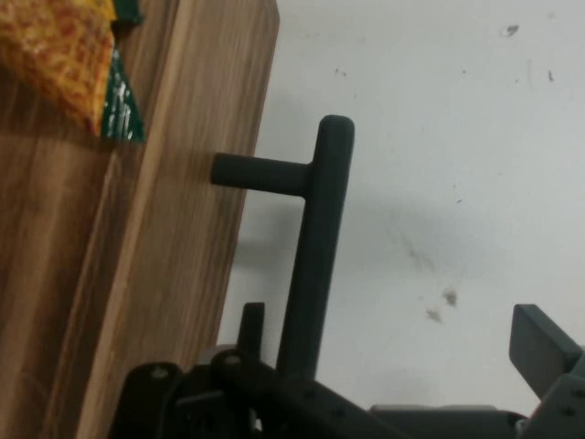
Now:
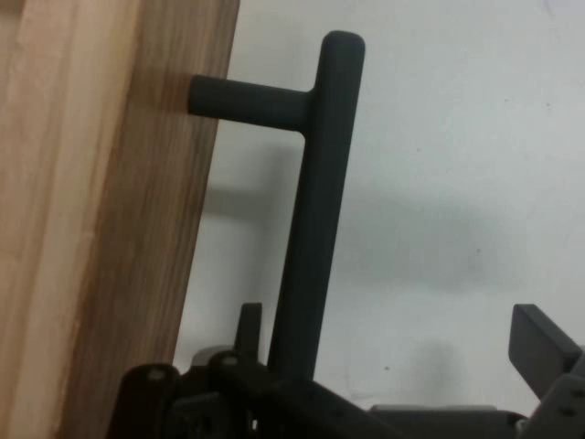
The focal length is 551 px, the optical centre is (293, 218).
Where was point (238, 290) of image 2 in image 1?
out of view
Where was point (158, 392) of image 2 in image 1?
on the gripper
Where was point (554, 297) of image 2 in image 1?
out of view
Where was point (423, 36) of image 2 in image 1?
out of view
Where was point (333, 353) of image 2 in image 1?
out of view
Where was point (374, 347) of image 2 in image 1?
out of view
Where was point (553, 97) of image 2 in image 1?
out of view
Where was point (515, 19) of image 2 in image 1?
out of view
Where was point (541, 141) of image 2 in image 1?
out of view
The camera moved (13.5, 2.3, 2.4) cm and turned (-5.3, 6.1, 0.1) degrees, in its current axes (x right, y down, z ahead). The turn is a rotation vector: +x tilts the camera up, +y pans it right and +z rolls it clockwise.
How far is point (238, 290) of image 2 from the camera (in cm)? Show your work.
Match in image 1: out of view, so can't triangulate
Depth by eye ≈ 25.1 cm
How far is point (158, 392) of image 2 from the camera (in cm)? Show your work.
Match in image 1: it moves with the camera, so can't triangulate
Depth by eye ≈ 11.3 cm
